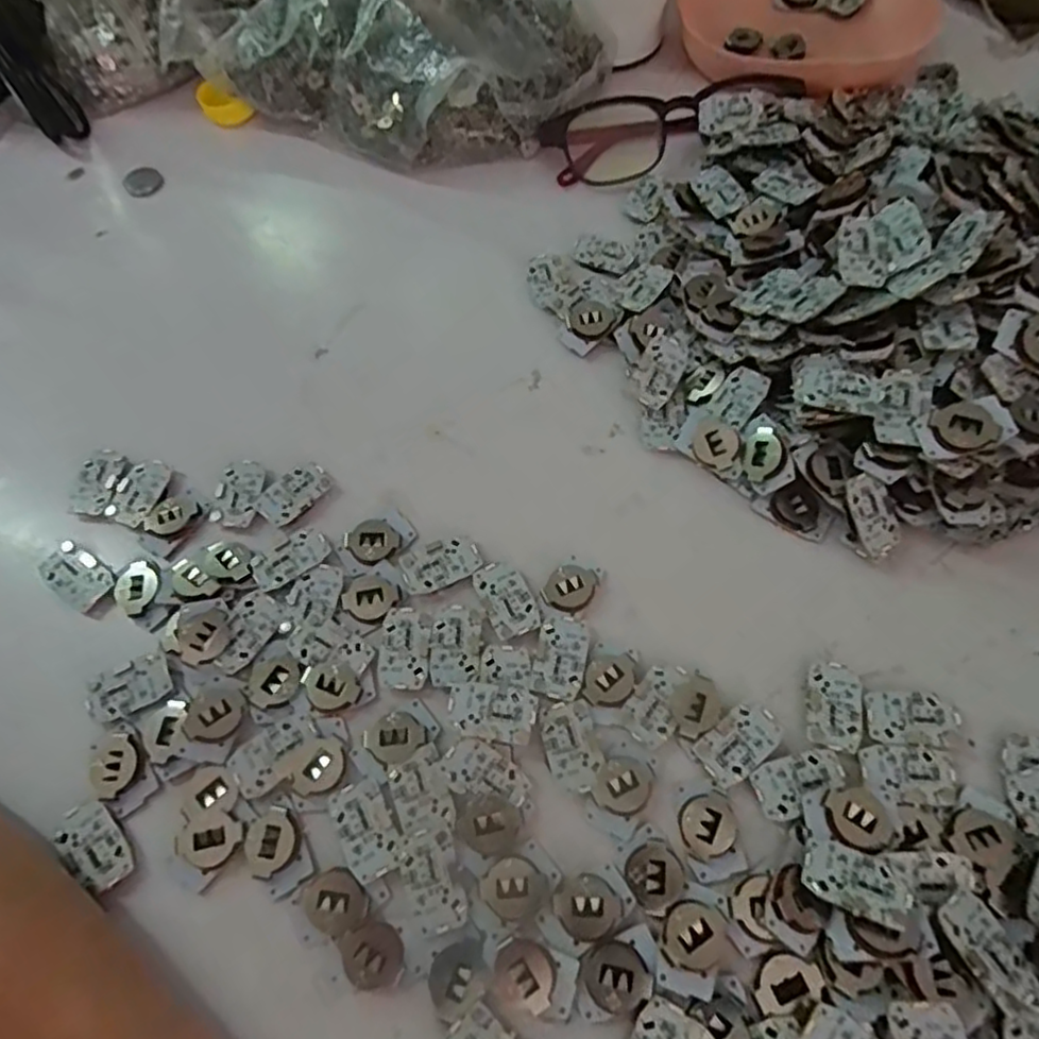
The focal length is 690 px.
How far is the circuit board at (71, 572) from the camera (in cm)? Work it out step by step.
Endpoints: (49, 553), (103, 600)
Real size: about 2.8 cm
Size in the image = sqrt((103 - 49)^2 + (600 - 553)^2) = 72 px
Depth = focal length * real size / size in the image = 690 * 2.8 / 72 = 26.8 cm
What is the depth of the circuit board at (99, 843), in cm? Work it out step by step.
Endpoints: (69, 812), (119, 884)
Real size: about 2.8 cm
Size in the image = sqrt((119 - 69)^2 + (884 - 812)^2) = 88 px
Depth = focal length * real size / size in the image = 690 * 2.8 / 88 = 22.0 cm
